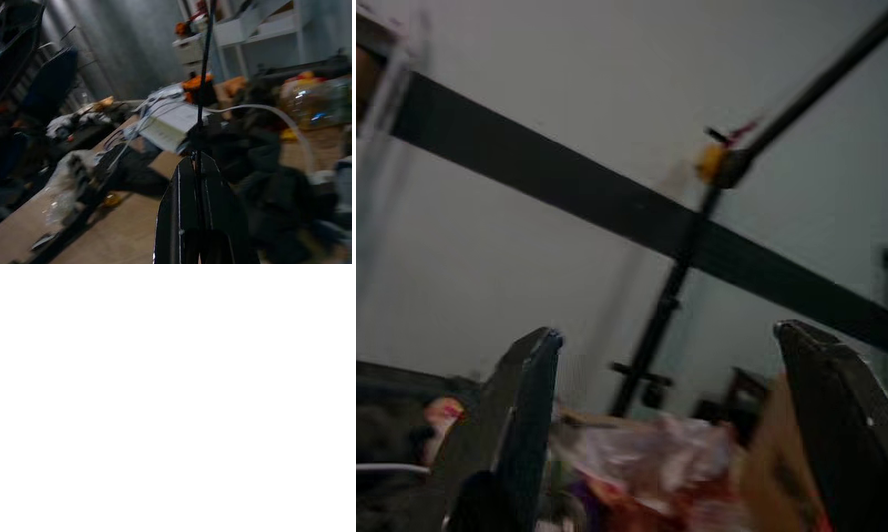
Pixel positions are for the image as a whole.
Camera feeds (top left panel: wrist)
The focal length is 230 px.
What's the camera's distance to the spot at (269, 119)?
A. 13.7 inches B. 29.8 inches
A
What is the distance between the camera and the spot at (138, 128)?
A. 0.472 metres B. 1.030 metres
A
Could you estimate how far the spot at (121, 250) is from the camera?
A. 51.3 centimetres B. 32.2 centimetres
B
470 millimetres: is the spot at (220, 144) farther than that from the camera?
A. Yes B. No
B
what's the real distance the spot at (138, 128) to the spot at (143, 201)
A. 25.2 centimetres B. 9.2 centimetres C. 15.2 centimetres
C
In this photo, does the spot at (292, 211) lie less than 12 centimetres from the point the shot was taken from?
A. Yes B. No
B
